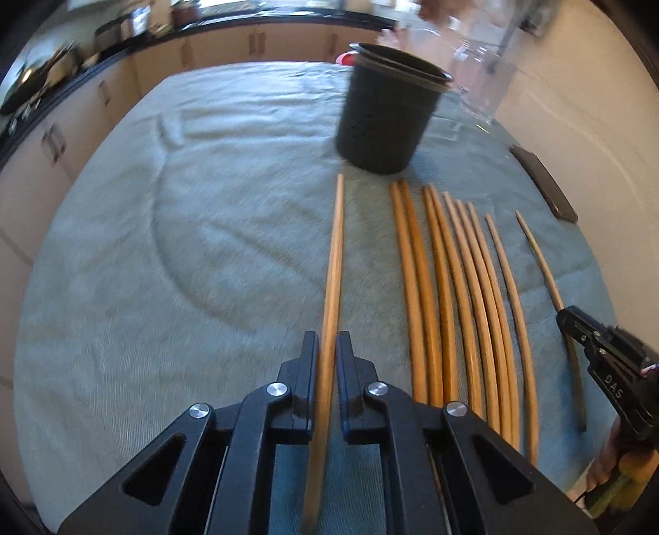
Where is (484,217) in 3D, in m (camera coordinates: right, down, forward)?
(0.149, -0.054, 0.203)

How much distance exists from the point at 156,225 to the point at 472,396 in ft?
0.770

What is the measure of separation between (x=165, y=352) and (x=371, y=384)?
0.108 m

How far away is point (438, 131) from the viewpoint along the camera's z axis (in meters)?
0.277

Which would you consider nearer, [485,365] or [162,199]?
[485,365]

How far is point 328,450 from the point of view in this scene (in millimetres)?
102

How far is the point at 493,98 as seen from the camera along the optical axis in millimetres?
322

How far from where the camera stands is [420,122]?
162 millimetres

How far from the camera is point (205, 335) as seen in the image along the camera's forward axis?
0.122 m

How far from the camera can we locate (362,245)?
165mm

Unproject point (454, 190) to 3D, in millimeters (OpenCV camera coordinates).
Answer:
(123, -82, 215)

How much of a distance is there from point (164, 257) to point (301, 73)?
387 mm

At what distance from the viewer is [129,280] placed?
127 mm

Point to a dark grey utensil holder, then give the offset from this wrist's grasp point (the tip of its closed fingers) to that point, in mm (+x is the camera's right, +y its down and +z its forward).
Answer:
(387, 119), offset (45, -149, 28)

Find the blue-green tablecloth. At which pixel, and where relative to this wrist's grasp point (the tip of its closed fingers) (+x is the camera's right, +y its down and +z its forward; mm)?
(165, 255), offset (-105, -47, 10)

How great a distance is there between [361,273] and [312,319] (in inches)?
1.67

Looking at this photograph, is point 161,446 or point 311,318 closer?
point 161,446

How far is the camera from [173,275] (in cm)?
13.5

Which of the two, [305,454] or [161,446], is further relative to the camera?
[305,454]
